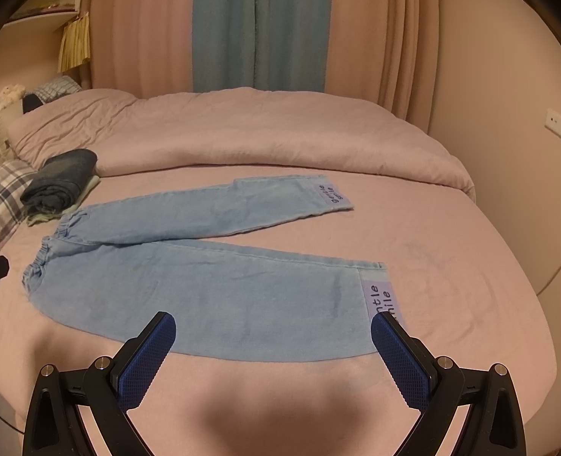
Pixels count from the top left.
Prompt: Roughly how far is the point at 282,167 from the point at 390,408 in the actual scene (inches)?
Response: approx. 19 in

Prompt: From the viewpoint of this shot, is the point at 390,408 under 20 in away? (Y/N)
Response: Y

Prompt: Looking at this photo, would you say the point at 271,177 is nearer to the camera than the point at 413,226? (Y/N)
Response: N

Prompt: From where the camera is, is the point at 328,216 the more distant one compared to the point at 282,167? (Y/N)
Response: N

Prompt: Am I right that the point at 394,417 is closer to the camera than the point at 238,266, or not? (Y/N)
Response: Y

